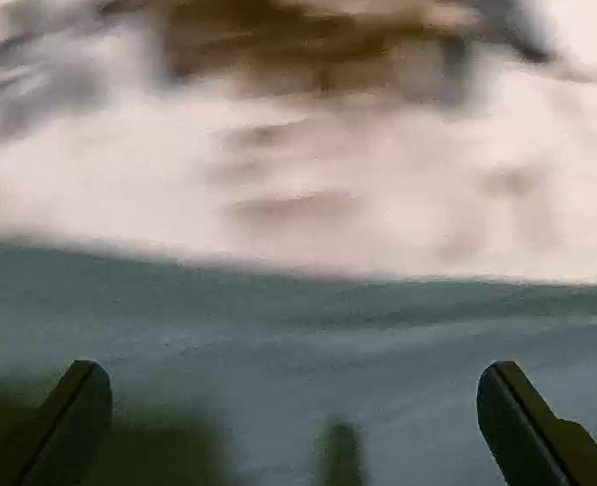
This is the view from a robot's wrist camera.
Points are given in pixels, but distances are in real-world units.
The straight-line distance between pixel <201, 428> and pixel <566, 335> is 129 mm.
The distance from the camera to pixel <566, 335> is 170 mm.
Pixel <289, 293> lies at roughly 173 mm from the camera.
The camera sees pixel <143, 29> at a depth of 193 mm.
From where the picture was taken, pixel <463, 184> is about 190 mm away.
